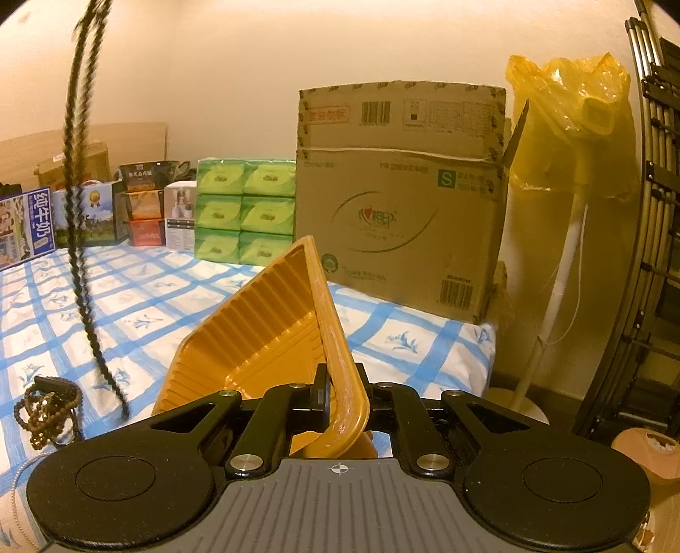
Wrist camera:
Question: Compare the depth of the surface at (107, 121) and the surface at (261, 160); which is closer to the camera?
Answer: surface at (261, 160)

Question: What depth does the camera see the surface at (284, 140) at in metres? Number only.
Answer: 1.230

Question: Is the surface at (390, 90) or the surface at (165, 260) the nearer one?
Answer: surface at (390, 90)

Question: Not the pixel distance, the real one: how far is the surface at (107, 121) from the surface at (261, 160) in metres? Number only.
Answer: 1.545

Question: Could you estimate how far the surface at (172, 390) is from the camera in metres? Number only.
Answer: 0.241

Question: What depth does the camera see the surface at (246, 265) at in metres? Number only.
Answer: 0.706

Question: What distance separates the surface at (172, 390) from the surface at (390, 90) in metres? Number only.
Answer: 0.525

